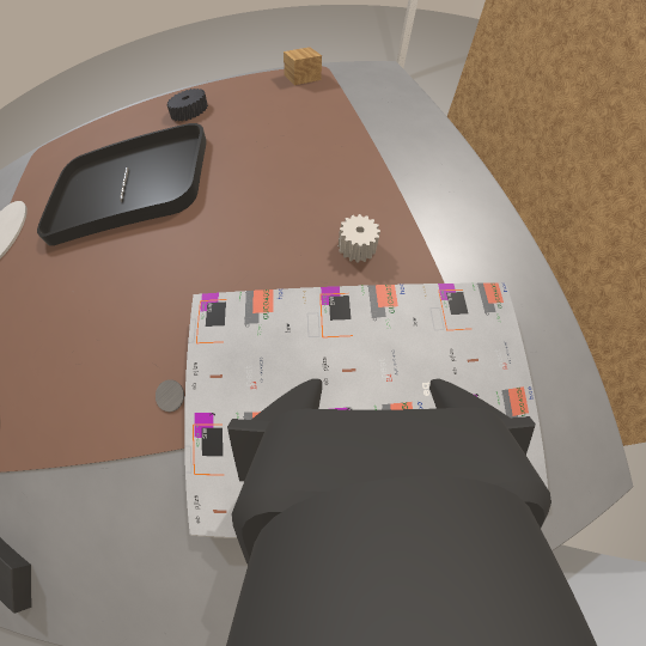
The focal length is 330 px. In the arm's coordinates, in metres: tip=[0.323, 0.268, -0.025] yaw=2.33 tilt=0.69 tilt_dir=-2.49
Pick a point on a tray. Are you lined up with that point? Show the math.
Tray: at (145, 183)
Where the gripper would land if it went straight down: (366, 398)
Gap right in the image ~ -0.208 m
Gap up in the image ~ 0.189 m
Image right, in the arm's axes = (cos(yaw), sin(yaw)) = (cos(2.33), sin(2.33)) = (-0.688, 0.725)
Image up, in the arm's axes = (-sin(yaw), cos(yaw)) = (-0.725, -0.688)
Move = gap right * image right + gap up * image up = -0.208 * (-0.688, 0.725) + 0.189 * (-0.725, -0.688) = (0.006, -0.281) m
Goal = tip + move = (0.323, 0.268) + (0.006, -0.281) = (0.329, -0.013) m
Length of the move = sqrt(0.006**2 + (-0.281)**2) = 0.281 m
Lined up (within 0.02 m)? 0.281 >= 0.02, so no
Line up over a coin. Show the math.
Coin: at (169, 395)
Where the gripper would land if it went straight down: (366, 398)
Gap right in the image ~ -0.126 m
Gap up in the image ~ -0.003 m
Image right, in the arm's axes = (cos(yaw), sin(yaw)) = (cos(2.33), sin(2.33)) = (-0.688, 0.725)
Image up, in the arm's axes = (-sin(yaw), cos(yaw)) = (-0.725, -0.688)
Move = gap right * image right + gap up * image up = -0.126 * (-0.688, 0.725) + (-0.003) * (-0.725, -0.688) = (0.089, -0.089) m
Goal = tip + move = (0.323, 0.268) + (0.089, -0.089) = (0.412, 0.179) m
Length of the move = sqrt(0.089**2 + (-0.089)**2) = 0.126 m
Lined up to begin with (within 0.02 m)? 0.126 >= 0.02, so no
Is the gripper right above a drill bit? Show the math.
Drill bit: at (123, 183)
Where the gripper would land if it went straight down: (366, 398)
Gap right in the image ~ -0.235 m
Gap up in the image ~ 0.190 m
Image right, in the arm's axes = (cos(yaw), sin(yaw)) = (cos(2.33), sin(2.33)) = (-0.688, 0.725)
Image up, in the arm's axes = (-sin(yaw), cos(yaw)) = (-0.725, -0.688)
Move = gap right * image right + gap up * image up = -0.235 * (-0.688, 0.725) + 0.190 * (-0.725, -0.688) = (0.024, -0.301) m
Goal = tip + move = (0.323, 0.268) + (0.024, -0.301) = (0.347, -0.033) m
Length of the move = sqrt(0.024**2 + (-0.301)**2) = 0.302 m
Lined up (within 0.02 m)? 0.302 >= 0.02, so no
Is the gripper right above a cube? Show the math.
Cube: at (303, 66)
Where the gripper would land if it went straight down: (366, 398)
Gap right in the image ~ -0.074 m
Gap up in the image ~ 0.381 m
Image right, in the arm's axes = (cos(yaw), sin(yaw)) = (cos(2.33), sin(2.33)) = (-0.688, 0.725)
Image up, in the arm's axes = (-sin(yaw), cos(yaw)) = (-0.725, -0.688)
Move = gap right * image right + gap up * image up = -0.074 * (-0.688, 0.725) + 0.381 * (-0.725, -0.688) = (-0.225, -0.316) m
Goal = tip + move = (0.323, 0.268) + (-0.225, -0.316) = (0.098, -0.048) m
Length of the move = sqrt((-0.225)**2 + (-0.316)**2) = 0.388 m
Lined up (within 0.02 m)? 0.388 >= 0.02, so no
